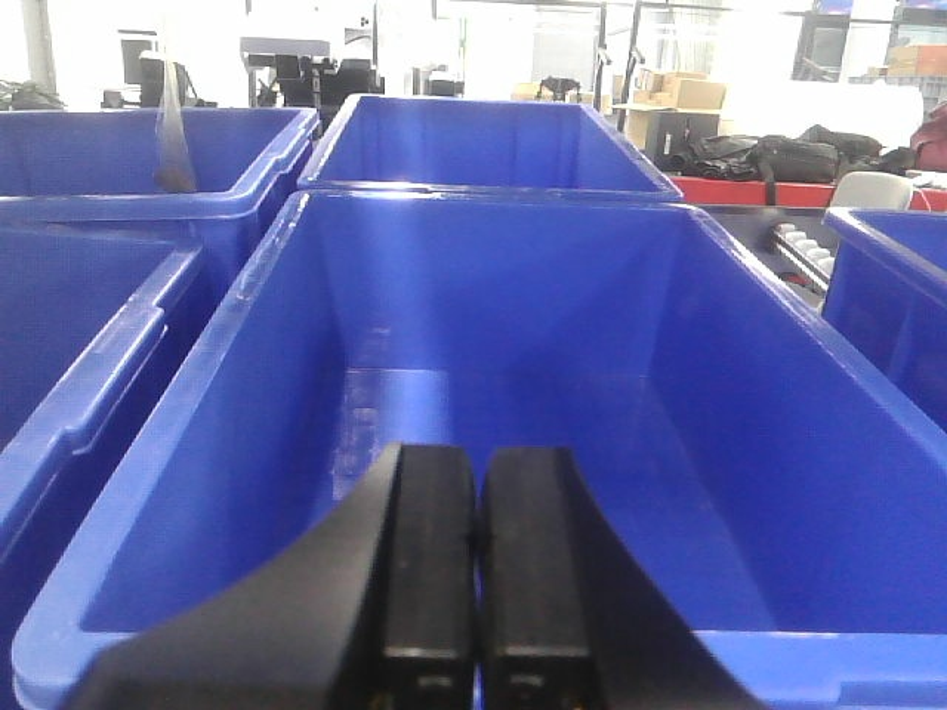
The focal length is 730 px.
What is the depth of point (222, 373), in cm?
35.8
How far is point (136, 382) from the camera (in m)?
0.374
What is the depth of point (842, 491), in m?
0.379
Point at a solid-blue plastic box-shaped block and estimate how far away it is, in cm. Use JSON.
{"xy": [382, 144], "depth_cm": 103.1}
